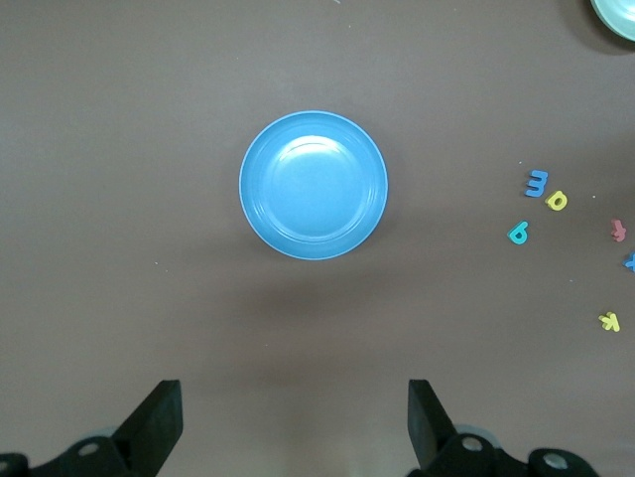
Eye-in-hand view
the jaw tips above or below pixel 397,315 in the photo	below
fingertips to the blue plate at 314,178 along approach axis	37.5cm
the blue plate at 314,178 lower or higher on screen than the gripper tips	higher
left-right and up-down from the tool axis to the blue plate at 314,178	right 0.1cm / up 11.8cm
